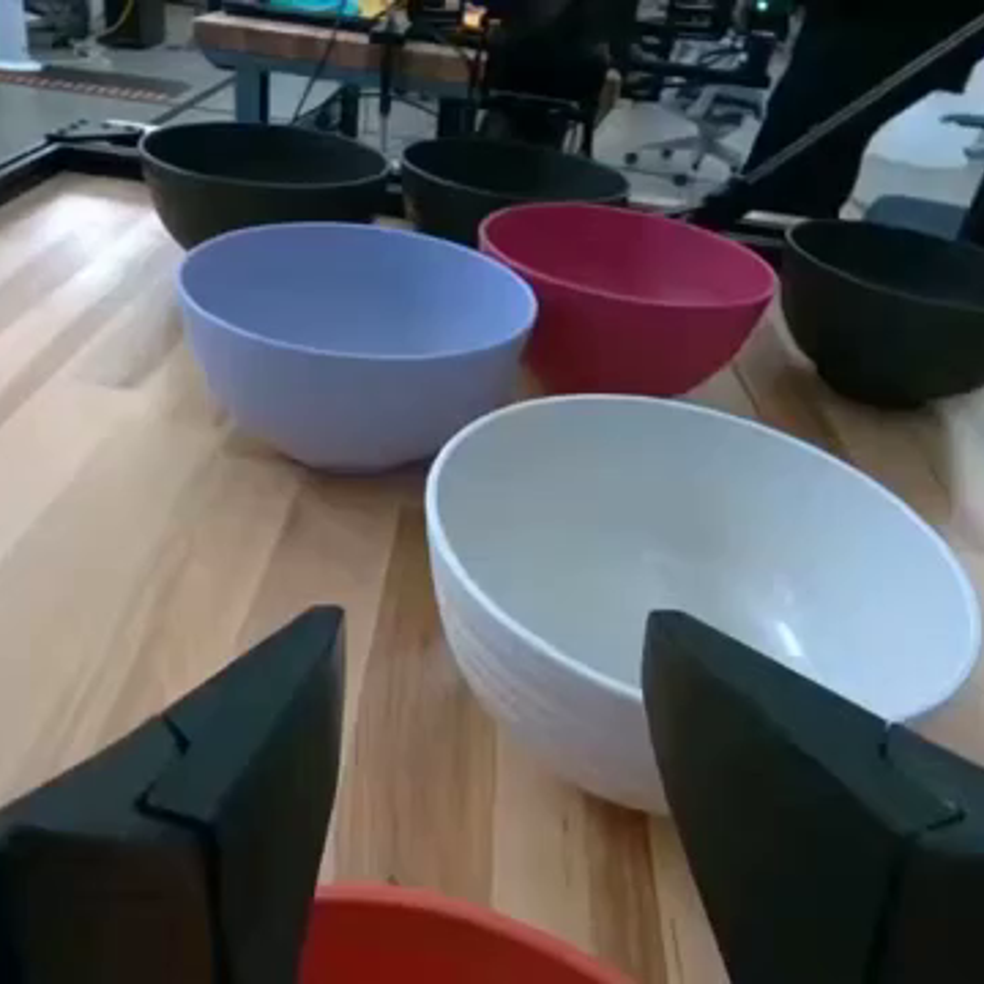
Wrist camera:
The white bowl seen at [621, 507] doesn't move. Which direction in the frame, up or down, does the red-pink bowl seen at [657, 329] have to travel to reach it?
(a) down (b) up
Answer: a
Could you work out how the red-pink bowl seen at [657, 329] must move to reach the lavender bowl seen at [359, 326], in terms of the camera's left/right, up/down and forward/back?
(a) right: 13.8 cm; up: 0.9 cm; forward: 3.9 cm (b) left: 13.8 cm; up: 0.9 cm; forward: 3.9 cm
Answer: b
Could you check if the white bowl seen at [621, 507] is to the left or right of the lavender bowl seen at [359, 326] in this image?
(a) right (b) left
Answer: a
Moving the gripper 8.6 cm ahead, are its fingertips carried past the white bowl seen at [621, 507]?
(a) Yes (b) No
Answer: b
